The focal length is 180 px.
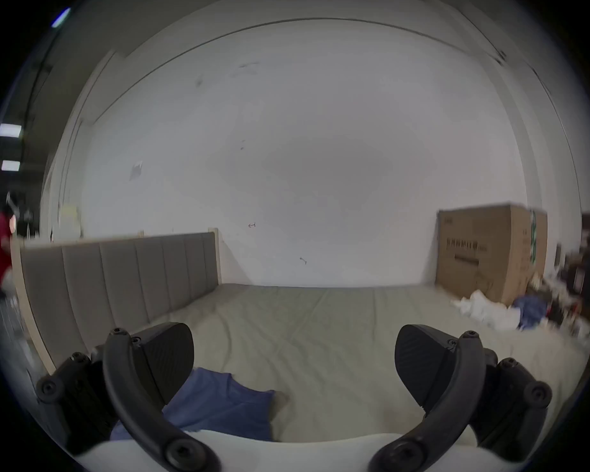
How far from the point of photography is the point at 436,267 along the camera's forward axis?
0.993 m

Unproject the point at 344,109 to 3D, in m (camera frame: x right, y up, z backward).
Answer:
(0.337, 0.870, -1.032)

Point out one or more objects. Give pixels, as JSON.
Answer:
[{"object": "blue cloth", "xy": [222, 404]}]

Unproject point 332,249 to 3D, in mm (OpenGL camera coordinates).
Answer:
(233, -84, -1103)

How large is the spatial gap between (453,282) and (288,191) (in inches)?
46.18

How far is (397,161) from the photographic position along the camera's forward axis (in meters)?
1.001

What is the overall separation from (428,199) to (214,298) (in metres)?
1.446

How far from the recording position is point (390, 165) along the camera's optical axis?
39.80 inches

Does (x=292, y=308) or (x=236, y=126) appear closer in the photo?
(x=292, y=308)

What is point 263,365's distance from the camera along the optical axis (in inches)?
16.10

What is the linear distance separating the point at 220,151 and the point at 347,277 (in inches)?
49.13

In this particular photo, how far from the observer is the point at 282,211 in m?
1.139

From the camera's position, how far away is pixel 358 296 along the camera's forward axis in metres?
0.901

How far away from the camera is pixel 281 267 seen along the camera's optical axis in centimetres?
115.7

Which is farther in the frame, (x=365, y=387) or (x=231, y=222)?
(x=231, y=222)

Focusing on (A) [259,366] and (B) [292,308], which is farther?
(B) [292,308]

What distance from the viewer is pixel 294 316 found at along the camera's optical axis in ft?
2.337

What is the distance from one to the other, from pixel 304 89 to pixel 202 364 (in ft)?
5.352
